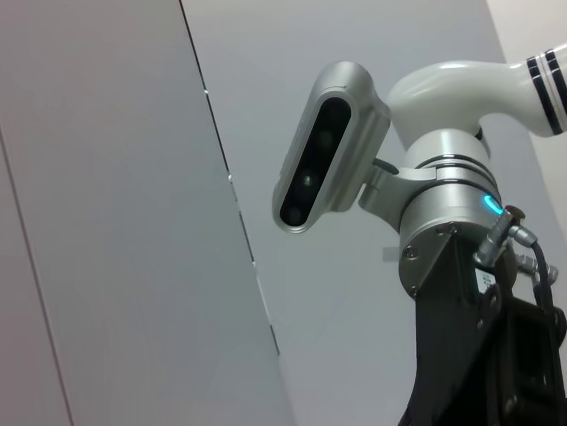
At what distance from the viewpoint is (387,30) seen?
32.78 inches

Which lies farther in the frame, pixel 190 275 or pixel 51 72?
pixel 190 275

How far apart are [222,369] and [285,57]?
44.9 centimetres

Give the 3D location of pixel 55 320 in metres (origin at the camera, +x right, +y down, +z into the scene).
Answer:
(-0.201, 0.095, 0.539)

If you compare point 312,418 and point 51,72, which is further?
point 312,418

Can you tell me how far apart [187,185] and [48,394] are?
14.63 inches

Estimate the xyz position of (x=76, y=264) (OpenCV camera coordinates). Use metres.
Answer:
(-0.198, 0.049, 0.585)

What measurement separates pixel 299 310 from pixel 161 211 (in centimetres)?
27.2

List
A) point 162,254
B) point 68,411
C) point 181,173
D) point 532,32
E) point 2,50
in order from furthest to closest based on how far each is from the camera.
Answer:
point 532,32, point 181,173, point 162,254, point 2,50, point 68,411

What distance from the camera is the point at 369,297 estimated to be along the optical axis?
0.856 meters

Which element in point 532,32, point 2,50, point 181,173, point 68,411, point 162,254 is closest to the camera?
point 68,411

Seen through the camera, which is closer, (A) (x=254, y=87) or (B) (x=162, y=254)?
(B) (x=162, y=254)

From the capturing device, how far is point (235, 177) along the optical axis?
0.924m

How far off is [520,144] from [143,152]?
1.548 feet

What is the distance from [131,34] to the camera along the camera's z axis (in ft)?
2.664

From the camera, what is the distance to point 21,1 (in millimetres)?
634

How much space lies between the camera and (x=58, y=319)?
543 mm

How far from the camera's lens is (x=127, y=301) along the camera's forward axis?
0.635m

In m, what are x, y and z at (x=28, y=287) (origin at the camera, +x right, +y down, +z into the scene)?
(-0.217, 0.064, 0.523)

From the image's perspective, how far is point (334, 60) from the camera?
0.860 meters

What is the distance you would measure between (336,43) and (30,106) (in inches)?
17.17

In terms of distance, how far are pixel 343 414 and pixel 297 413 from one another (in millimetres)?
70

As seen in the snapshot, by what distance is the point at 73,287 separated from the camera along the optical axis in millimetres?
571
